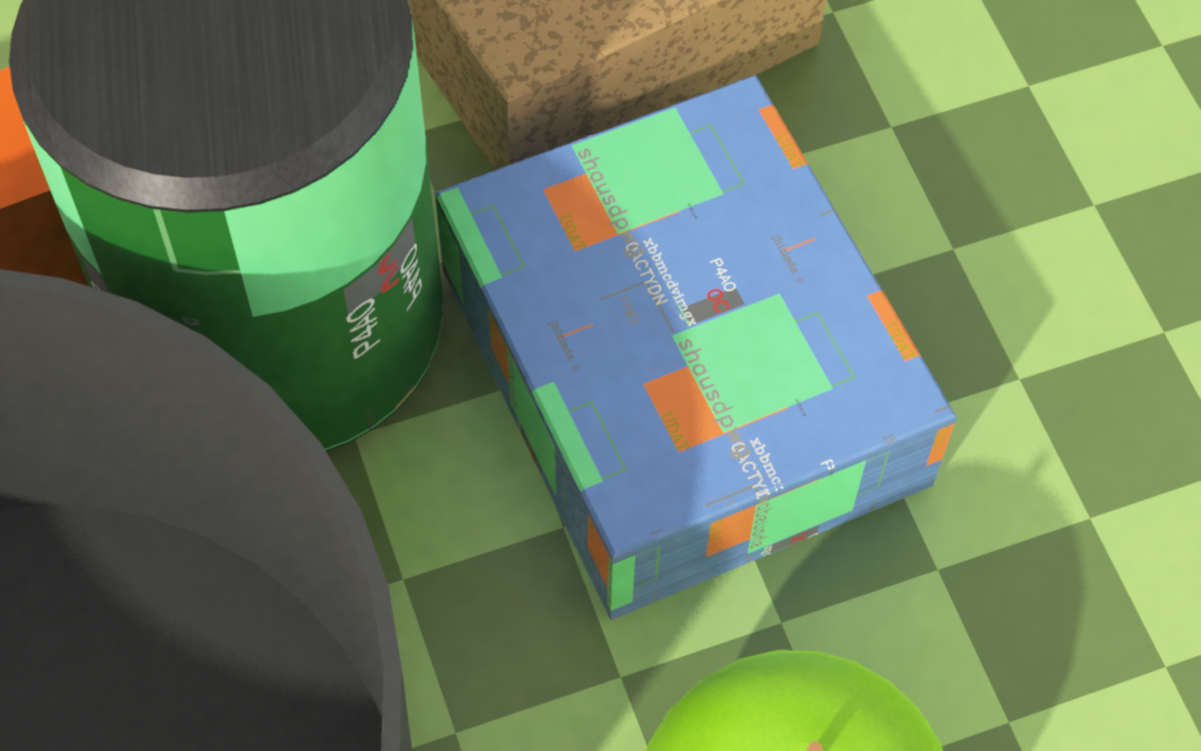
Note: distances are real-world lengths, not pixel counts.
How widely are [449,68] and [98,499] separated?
0.423ft

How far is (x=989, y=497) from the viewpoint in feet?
1.544

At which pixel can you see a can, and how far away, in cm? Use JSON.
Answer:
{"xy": [249, 182], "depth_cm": 37.8}

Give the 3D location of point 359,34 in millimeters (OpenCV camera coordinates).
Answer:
(-44, -62, 392)

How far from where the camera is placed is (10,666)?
44.6cm

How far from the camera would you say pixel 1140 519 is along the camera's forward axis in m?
0.468

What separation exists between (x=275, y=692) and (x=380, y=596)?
0.097 metres

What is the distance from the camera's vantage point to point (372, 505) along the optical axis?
46.8cm

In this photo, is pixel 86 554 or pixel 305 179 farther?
pixel 86 554

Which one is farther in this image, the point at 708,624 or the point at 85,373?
the point at 708,624

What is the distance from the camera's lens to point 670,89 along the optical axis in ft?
1.658

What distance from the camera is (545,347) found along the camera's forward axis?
447 mm

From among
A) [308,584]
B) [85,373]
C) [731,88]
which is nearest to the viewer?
[85,373]

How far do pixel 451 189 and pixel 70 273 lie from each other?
87mm

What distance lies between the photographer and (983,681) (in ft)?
1.479

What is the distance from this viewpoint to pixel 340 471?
0.472 m

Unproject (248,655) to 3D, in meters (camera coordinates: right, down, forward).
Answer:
(-0.073, 0.058, 0.447)

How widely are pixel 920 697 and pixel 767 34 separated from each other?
16.2 cm
